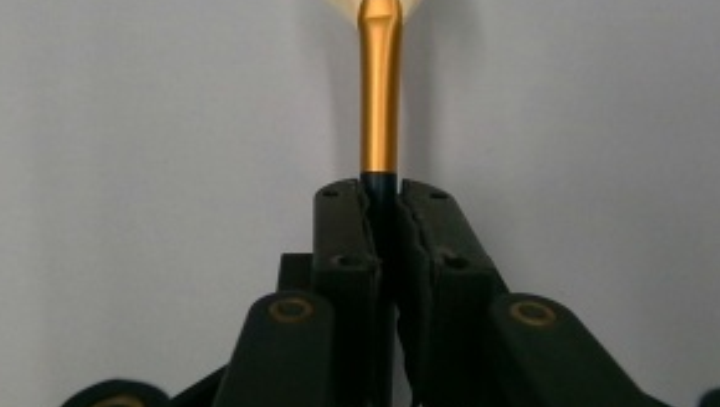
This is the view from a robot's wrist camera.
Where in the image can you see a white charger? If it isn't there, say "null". null
So how far away from us is the point at (296,239) in this picture (cm)? Reply in plain English. The range from the camera to the point at (296,239) is 12.4 cm.
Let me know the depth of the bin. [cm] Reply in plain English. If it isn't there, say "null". null
Which would the camera see as farther away: the makeup brush or the point at (624,150)? Reply in plain English. If it isn't there, say "null". As for the makeup brush and the point at (624,150), the farther away is the point at (624,150).
